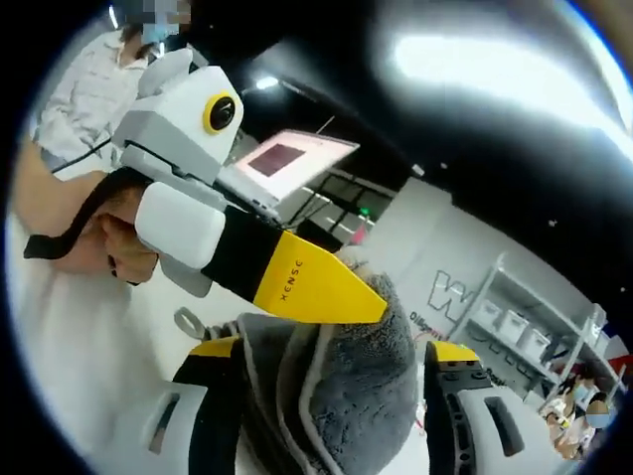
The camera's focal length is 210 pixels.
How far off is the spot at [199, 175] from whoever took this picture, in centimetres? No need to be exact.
roughly 11 cm
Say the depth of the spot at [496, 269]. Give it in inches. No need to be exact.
roughly 57 in
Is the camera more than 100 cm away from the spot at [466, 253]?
yes
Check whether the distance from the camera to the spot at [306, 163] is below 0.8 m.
yes
